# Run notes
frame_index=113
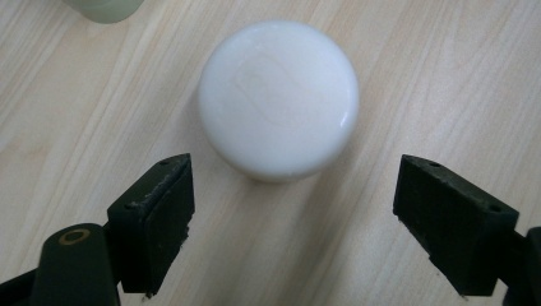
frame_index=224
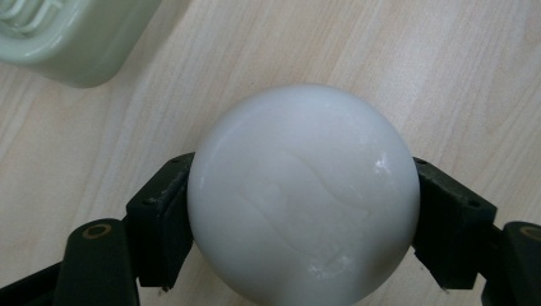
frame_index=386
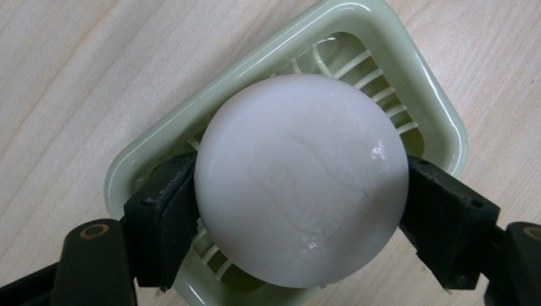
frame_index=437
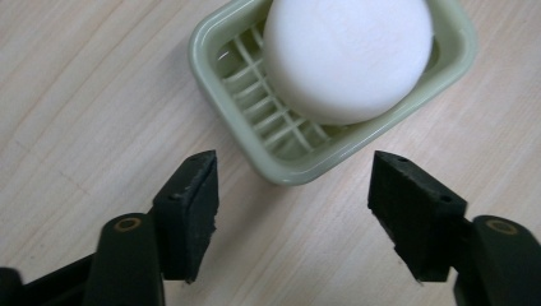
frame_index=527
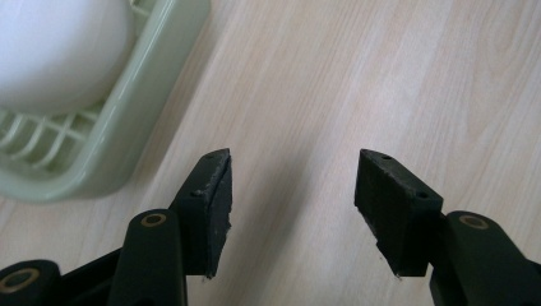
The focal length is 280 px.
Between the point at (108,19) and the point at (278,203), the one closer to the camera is the point at (108,19).
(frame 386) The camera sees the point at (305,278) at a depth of 7.6 cm.
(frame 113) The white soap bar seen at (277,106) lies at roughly 10.4 cm from the camera.
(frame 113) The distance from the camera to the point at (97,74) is 14.5 cm.
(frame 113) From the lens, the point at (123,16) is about 14.6 cm away.
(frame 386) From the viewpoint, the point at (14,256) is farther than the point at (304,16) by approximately 2.2 cm.
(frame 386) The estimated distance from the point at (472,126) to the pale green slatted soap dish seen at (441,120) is 5.2 cm.
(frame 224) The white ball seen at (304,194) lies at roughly 7.1 cm from the camera.
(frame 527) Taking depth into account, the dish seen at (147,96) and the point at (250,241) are 8.2 cm apart.
